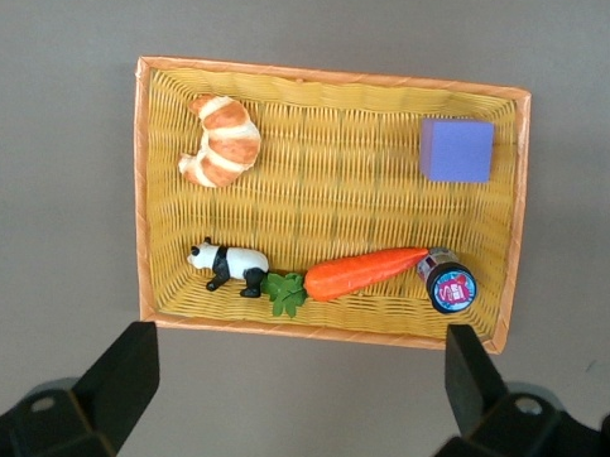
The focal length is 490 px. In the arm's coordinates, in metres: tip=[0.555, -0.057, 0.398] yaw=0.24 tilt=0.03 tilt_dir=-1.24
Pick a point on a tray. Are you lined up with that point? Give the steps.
Tray: at (144, 188)
Spot straight below the gripper: (322, 183)
Gap right in the image ~ -0.182 m
Gap up in the image ~ 0.005 m
Image right, in the arm's axes = (cos(yaw), sin(yaw)) = (cos(0.24), sin(0.24)) = (0.971, 0.238)
Image up, in the arm's axes = (-sin(yaw), cos(yaw)) = (-0.238, 0.971)
Move = gap right * image right + gap up * image up = -0.182 * (0.971, 0.238) + 0.005 * (-0.238, 0.971) = (-0.178, -0.038) m
New position = tip + move = (0.555, -0.057) + (-0.178, -0.038) = (0.377, -0.095) m
Distance to move = sqrt((-0.178)**2 + (-0.038)**2) = 0.182 m
Lined up (within 0.02 m)? 0.182 >= 0.02, so no
